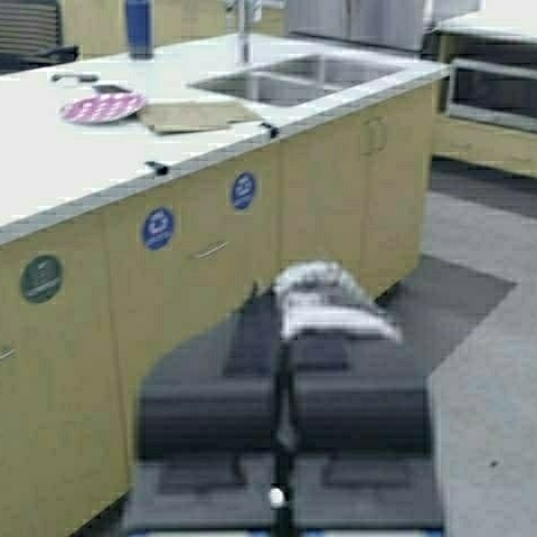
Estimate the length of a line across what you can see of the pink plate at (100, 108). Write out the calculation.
Actual size ≈ 20.0 cm
Opposite edges: (60, 113), (146, 103)
Apparent size = sqrt((146 - 60)^2 + (113 - 103)^2) = 87 px
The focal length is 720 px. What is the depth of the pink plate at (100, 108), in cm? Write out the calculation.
Depth = focal length * actual size / apparent size = 720 * 20.0 / 87 = 165.5 cm
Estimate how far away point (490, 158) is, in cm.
396.4
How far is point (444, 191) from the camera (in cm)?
375.6
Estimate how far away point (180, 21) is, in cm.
449.6
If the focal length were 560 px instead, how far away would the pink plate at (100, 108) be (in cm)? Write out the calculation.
Depth = focal length * actual size / apparent size = 560 * 20.0 / 87 = 128.7 cm
